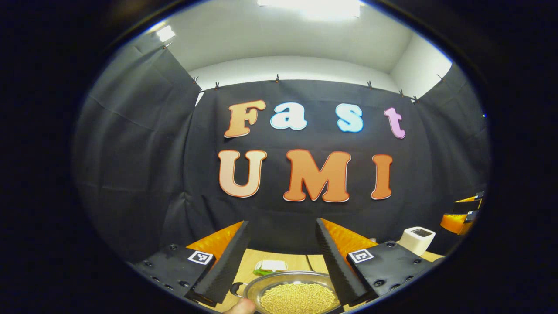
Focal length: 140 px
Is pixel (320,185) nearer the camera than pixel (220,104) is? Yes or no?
yes
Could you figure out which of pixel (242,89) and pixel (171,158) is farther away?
pixel (242,89)
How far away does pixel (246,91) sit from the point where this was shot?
roughly 93.8 cm
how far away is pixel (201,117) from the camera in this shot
roughly 88.1 cm
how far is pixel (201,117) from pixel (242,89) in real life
roughly 40.7 cm
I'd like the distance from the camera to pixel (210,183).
roughly 80.8 cm
